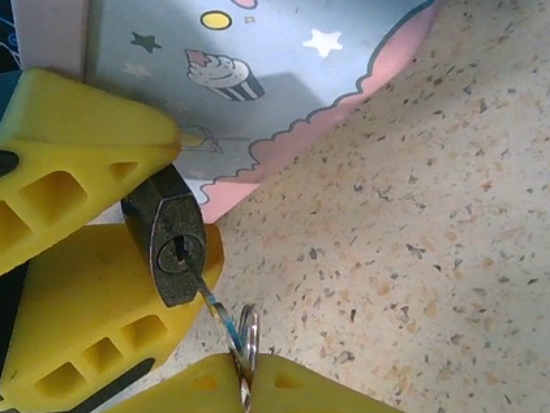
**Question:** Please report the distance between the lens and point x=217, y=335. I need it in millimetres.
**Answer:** ~196 millimetres

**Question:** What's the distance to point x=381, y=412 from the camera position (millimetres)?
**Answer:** ~72 millimetres

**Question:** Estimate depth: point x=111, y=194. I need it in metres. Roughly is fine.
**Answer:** ~0.11 metres

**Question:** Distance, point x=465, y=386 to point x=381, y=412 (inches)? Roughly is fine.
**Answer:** ~2 inches

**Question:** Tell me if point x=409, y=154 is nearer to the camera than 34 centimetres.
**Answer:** yes

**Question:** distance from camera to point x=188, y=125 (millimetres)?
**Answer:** ~125 millimetres

